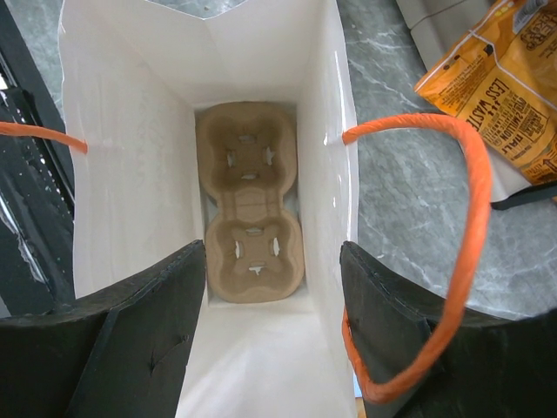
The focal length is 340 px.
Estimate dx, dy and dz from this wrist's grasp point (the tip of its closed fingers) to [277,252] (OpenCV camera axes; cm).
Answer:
(-0.4, 3.6, 25.9)

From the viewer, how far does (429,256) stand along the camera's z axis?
0.425m

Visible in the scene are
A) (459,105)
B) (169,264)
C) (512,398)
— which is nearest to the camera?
(512,398)

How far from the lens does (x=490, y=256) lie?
0.429m

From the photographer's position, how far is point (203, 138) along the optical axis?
37.2 cm

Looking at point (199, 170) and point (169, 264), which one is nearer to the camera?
point (169, 264)

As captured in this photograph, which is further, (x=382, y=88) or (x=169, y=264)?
(x=382, y=88)

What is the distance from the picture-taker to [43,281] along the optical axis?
0.400m

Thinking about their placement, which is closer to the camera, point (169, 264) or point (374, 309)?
point (374, 309)

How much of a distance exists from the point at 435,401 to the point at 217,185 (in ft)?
1.101

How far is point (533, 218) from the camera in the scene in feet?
1.410

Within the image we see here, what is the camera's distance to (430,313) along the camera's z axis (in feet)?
0.243

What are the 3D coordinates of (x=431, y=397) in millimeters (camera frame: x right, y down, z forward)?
(27, 35, 62)

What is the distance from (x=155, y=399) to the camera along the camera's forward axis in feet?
0.304

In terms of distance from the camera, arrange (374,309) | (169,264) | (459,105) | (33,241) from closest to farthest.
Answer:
(374,309)
(169,264)
(459,105)
(33,241)

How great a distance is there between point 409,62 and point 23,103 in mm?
461

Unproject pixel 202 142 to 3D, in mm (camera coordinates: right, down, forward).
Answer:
(-90, -70, 373)

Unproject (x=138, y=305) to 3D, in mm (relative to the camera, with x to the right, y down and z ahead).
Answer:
(-36, 24, 83)

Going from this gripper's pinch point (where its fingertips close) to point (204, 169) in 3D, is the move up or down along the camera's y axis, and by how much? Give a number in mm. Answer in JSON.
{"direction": "up", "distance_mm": 60}

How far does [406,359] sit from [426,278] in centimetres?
39.4

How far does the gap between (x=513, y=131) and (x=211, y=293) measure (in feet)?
1.233

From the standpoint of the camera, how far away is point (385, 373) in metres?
0.083

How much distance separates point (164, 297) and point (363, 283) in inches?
2.34

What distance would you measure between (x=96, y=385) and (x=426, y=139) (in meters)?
0.427

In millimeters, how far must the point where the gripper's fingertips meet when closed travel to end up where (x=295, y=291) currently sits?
239

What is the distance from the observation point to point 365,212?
0.419m

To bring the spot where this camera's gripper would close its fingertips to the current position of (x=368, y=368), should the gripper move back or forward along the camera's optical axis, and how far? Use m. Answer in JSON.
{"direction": "back", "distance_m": 0.049}
